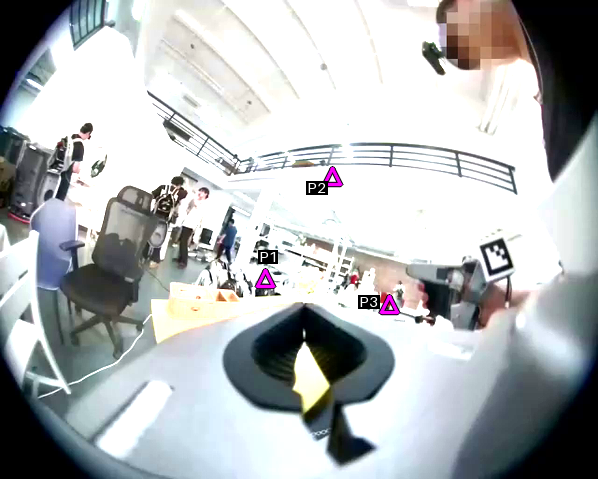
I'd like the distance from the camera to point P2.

8.3 feet

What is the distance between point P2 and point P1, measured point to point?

8.2 feet

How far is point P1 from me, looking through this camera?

9.6 feet

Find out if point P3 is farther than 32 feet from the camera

No

